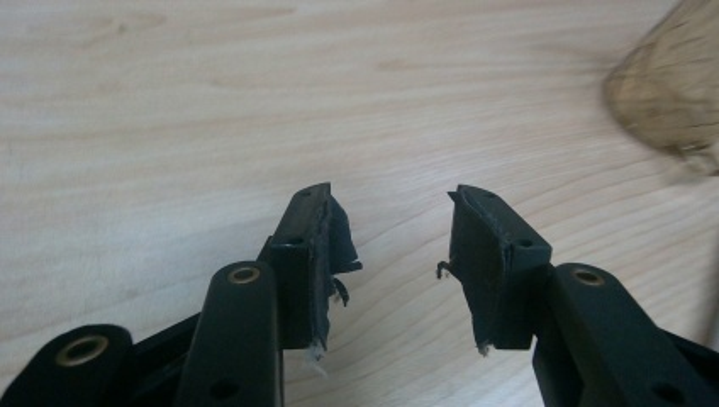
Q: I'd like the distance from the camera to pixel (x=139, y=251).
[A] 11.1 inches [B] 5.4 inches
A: B
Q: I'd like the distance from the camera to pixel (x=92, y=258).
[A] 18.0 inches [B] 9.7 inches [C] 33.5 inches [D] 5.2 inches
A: D
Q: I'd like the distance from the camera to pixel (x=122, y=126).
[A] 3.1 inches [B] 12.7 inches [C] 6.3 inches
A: C
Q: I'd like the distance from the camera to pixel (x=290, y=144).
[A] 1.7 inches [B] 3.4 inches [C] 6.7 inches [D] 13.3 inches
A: C
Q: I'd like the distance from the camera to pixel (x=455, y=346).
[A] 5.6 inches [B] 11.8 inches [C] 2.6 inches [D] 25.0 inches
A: A
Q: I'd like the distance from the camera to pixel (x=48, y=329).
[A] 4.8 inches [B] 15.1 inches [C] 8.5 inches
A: A
